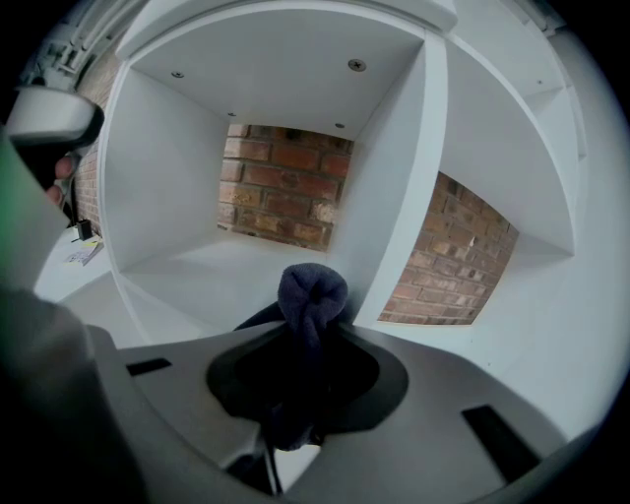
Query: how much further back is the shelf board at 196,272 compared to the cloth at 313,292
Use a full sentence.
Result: The camera's distance to the shelf board at 196,272 is greater than its distance to the cloth at 313,292 by 0.065 meters.
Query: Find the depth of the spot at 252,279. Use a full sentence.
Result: The range from the camera to the spot at 252,279 is 0.186 meters.
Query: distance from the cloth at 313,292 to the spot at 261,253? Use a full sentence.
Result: The cloth at 313,292 and the spot at 261,253 are 0.184 meters apart.
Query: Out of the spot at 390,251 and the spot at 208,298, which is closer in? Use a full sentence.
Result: Of the spot at 390,251 and the spot at 208,298, the camera is closer to the spot at 390,251.
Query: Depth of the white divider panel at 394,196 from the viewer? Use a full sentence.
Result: The white divider panel at 394,196 lies at roughly 0.073 meters from the camera.
